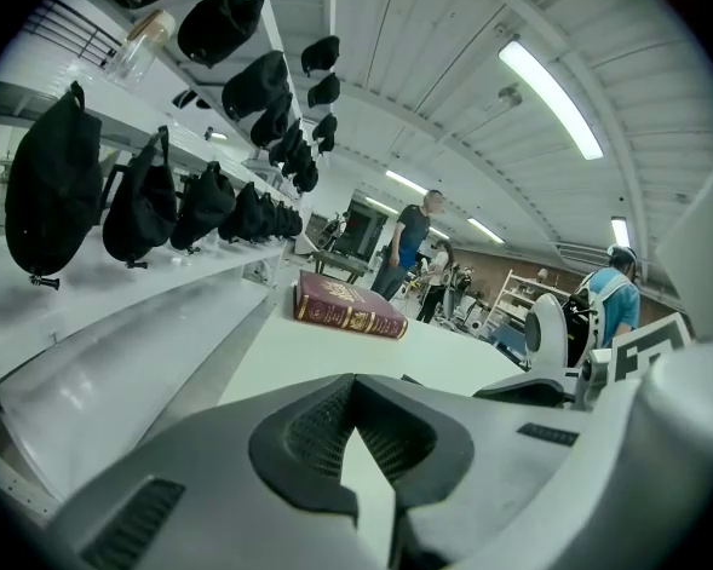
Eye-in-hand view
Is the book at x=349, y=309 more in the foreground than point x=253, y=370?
No.
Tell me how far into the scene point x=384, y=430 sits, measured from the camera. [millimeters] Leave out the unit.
71
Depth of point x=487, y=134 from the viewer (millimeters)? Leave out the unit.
1630
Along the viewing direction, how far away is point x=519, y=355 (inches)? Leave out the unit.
80.6
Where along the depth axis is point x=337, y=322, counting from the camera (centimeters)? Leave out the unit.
30.6
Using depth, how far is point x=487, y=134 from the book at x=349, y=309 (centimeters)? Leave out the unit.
287.9
